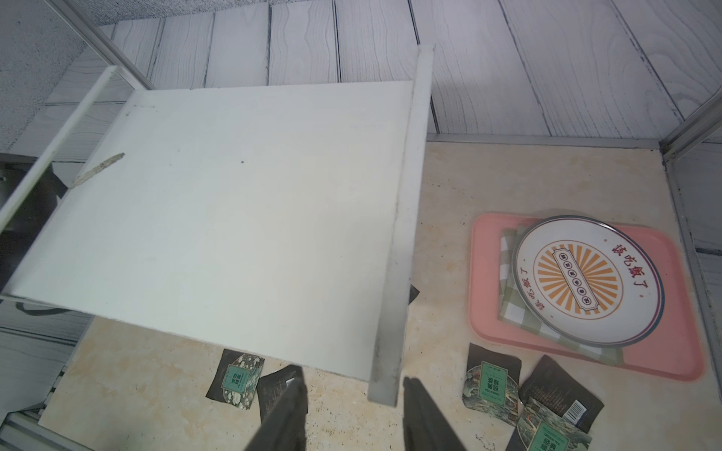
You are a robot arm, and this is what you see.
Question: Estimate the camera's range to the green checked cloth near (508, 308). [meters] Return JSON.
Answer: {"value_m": 0.406}

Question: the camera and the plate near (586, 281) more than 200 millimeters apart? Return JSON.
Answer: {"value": true}

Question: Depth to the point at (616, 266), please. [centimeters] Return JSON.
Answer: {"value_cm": 40.2}

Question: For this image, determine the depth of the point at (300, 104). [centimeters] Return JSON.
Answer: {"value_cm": 20.5}

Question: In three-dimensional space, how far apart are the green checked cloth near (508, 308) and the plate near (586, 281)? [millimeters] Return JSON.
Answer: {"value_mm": 129}

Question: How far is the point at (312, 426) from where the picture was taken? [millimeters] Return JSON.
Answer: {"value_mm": 410}

